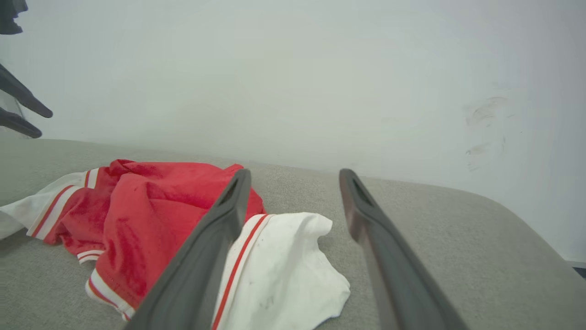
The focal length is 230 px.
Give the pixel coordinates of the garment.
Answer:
(151, 206)

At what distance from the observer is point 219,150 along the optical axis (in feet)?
2.130

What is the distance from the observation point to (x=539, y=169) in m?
0.517

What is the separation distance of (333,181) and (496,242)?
0.239 m

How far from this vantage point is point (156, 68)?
0.572 meters

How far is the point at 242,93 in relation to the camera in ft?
1.842

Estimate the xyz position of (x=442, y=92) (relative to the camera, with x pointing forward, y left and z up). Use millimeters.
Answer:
(483, -334, 155)

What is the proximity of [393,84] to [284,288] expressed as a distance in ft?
1.550

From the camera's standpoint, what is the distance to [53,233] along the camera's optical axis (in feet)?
0.734

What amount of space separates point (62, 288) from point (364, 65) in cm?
57.6

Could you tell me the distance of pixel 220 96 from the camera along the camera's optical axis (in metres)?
0.574

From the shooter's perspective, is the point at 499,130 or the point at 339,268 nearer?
the point at 339,268

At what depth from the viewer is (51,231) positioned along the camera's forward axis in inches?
8.87

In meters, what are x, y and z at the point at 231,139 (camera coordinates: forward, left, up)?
(0.626, 0.168, 0.066)

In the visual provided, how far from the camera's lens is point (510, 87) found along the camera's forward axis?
1.491ft

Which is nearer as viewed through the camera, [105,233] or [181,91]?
[105,233]

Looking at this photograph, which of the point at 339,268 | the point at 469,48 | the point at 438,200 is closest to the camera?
the point at 339,268

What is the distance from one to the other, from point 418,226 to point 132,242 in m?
0.328

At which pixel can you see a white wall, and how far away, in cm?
(293, 73), 51.8 cm
